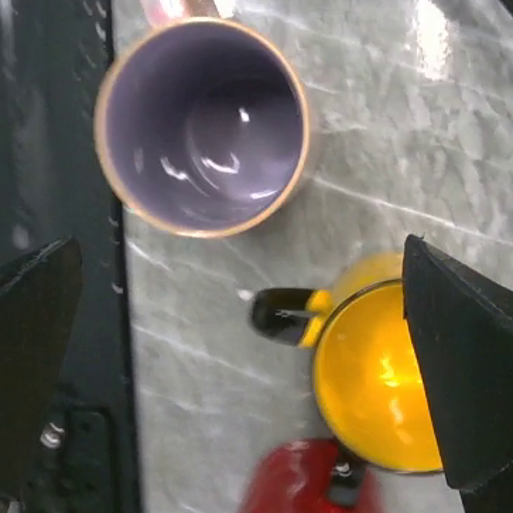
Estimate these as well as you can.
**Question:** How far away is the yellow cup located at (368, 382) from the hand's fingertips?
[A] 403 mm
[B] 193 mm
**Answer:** [B] 193 mm

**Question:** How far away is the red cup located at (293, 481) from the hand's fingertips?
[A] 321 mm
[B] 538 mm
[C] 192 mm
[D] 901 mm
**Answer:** [C] 192 mm

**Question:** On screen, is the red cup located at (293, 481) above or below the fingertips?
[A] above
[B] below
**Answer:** [B] below

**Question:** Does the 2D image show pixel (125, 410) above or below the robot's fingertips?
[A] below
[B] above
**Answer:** [A] below

